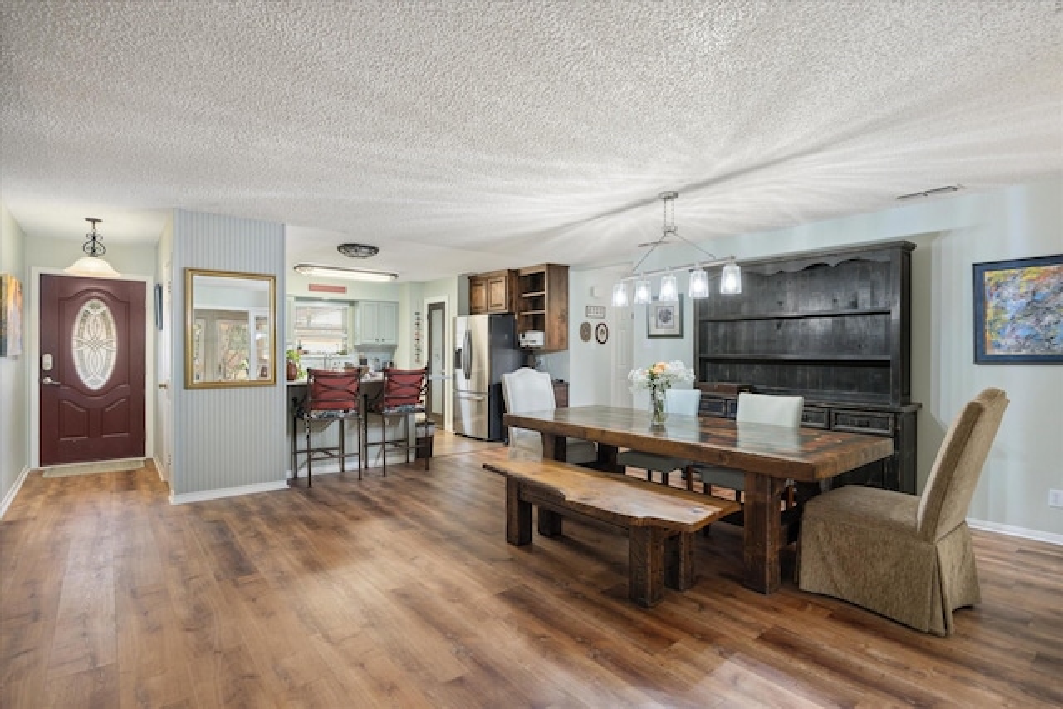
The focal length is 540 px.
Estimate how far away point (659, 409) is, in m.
3.500
